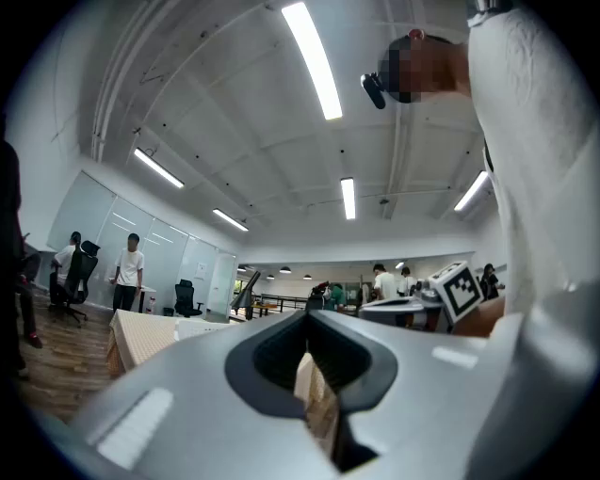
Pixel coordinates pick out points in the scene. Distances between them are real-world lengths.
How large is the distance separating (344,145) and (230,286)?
5418 millimetres

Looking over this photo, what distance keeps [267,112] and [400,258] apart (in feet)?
15.11

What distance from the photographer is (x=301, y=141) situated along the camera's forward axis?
7.949 ft

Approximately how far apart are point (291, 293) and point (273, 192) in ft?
12.46

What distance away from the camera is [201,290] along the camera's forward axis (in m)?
3.66

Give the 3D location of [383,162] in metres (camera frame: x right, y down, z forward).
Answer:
(1.779, -1.659, 2.539)

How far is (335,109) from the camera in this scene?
1.13 m

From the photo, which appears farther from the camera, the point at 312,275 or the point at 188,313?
the point at 312,275

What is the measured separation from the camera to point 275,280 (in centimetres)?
576.1

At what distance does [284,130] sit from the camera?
221.1 centimetres

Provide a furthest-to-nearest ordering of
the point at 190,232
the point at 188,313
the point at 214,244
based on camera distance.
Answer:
the point at 214,244 → the point at 190,232 → the point at 188,313

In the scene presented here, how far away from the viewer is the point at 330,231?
4.48 meters

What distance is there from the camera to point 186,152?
243.2cm

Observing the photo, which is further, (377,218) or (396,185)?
(377,218)

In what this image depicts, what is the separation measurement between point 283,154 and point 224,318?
5129mm

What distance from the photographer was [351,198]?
2.42 metres

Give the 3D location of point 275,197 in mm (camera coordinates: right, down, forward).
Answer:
(-718, -1258, 4034)
